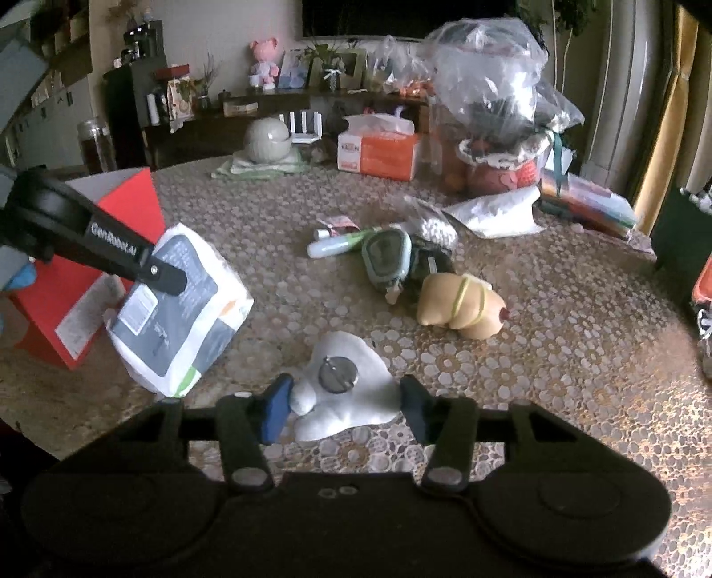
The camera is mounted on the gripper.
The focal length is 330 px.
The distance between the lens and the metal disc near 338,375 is 0.139 metres.
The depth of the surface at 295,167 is 0.551 metres.
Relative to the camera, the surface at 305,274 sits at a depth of 0.332 metres.
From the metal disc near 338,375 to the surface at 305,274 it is 0.205 metres.
